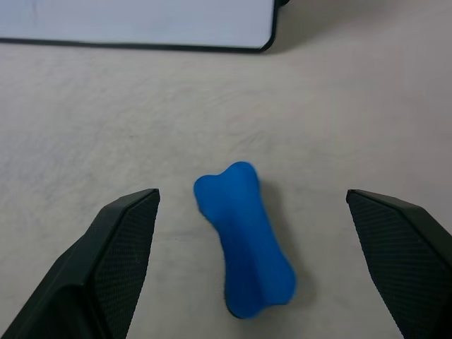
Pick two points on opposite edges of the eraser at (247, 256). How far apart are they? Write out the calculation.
True size ≈ 6.9 cm
Edges: (216, 174), (267, 307)
Apparent size = sqrt((267 - 216)^2 + (307 - 174)^2) = 142 px
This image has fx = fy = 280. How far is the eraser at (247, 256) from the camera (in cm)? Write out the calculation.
Distance = focal length * true size / apparent size = 280 * 6.9 / 142 = 13.6 cm
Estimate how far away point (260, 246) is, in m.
0.129
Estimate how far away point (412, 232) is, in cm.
6.8
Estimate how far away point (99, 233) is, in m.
0.066
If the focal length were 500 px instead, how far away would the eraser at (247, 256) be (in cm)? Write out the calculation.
Distance = focal length * true size / apparent size = 500 * 6.9 / 142 = 24.3 cm
